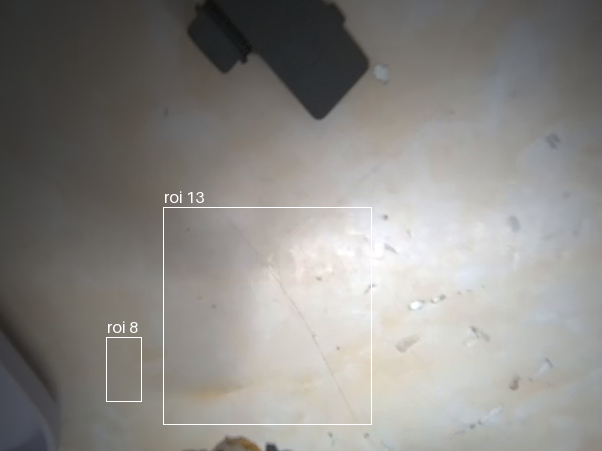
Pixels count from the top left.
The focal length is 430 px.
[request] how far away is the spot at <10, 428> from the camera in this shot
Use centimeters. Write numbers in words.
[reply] thirteen centimetres
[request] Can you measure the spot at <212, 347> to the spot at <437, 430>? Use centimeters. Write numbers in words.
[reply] eight centimetres
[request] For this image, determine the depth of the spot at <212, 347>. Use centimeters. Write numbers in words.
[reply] thirteen centimetres
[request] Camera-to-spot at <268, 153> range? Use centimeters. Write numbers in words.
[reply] ten centimetres
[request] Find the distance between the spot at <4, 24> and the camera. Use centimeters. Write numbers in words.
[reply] eight centimetres
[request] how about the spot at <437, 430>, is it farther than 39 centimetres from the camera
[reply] nope
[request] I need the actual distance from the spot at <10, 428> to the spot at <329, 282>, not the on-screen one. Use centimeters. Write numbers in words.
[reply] twelve centimetres
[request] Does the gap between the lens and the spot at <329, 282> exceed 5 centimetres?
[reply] yep
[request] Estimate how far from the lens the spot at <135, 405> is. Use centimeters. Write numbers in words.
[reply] fourteen centimetres
